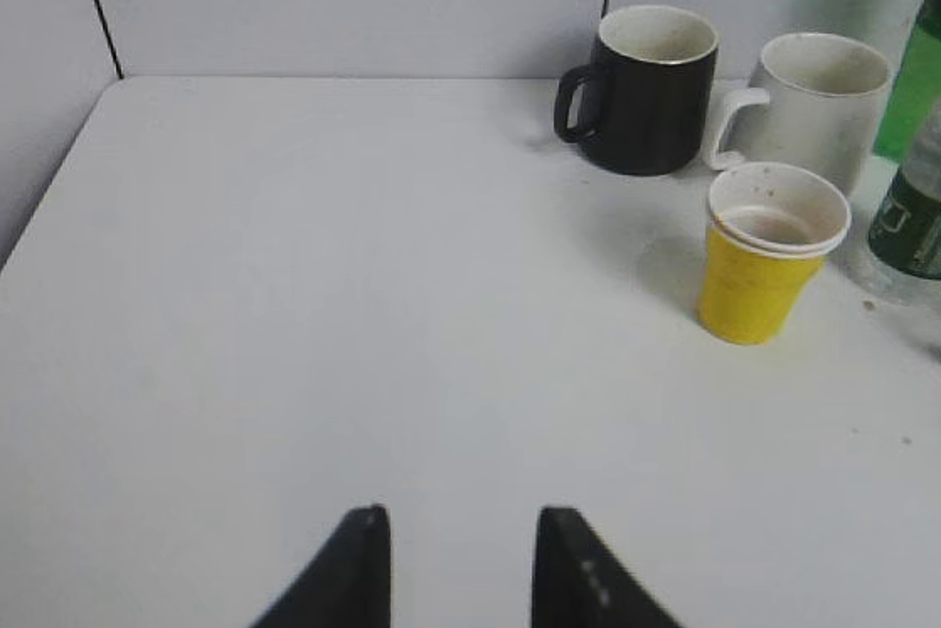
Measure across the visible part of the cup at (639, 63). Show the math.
True size ≈ 11.8 cm
Edge pixels: (618, 170), (651, 5)
Apparent size = √((651 - 618)² + (170 - 5)²) = 168 px
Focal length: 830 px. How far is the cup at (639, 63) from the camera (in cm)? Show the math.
Distance = focal length × true size / apparent size = 830 × 11.8 / 168 = 58.3 cm
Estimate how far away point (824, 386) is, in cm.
46.1
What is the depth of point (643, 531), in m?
0.40
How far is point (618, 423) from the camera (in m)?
0.44
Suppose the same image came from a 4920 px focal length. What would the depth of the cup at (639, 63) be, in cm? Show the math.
Distance = focal length × true size / apparent size = 4920 × 11.8 / 168 = 345.6 cm
